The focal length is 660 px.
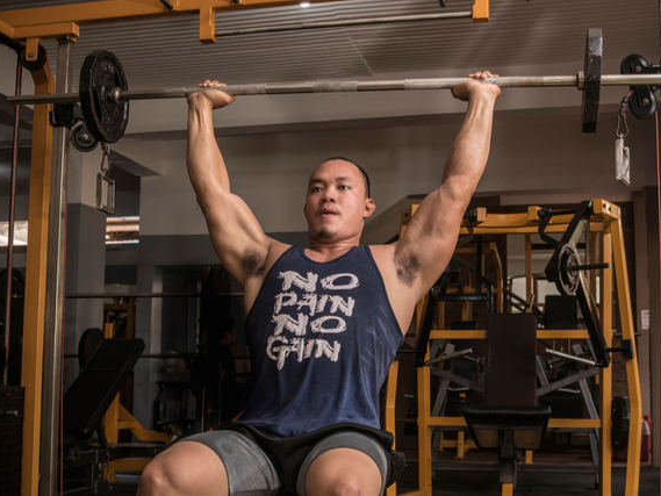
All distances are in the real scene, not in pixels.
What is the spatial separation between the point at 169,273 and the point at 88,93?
4.89 meters

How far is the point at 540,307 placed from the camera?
23.9 ft

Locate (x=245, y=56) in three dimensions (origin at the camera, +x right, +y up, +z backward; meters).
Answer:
(-0.55, 1.25, -4.28)

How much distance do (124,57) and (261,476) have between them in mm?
3592

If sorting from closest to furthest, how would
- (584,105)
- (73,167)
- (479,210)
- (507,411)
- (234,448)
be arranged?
1. (234,448)
2. (584,105)
3. (507,411)
4. (479,210)
5. (73,167)

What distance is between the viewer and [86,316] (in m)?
5.63

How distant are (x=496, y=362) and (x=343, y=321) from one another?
2300 mm

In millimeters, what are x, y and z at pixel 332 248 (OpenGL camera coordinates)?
(6, 0, -1741)

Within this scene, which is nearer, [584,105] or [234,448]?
[234,448]

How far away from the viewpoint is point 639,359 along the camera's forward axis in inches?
219

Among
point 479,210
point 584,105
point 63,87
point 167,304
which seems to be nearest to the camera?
point 584,105

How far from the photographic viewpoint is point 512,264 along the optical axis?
786 cm

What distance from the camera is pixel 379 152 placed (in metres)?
5.92

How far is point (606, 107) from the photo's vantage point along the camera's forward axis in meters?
4.37

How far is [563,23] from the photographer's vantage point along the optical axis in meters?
3.75

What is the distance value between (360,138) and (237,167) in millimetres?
1206

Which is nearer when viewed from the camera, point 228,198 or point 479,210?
point 228,198

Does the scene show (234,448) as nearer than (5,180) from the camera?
Yes

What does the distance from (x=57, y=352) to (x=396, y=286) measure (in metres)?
1.15

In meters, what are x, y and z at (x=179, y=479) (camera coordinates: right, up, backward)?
(-0.29, -0.44, -1.25)

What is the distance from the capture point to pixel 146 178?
641cm

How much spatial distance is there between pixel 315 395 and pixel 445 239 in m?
0.49

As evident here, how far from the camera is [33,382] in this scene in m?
2.12
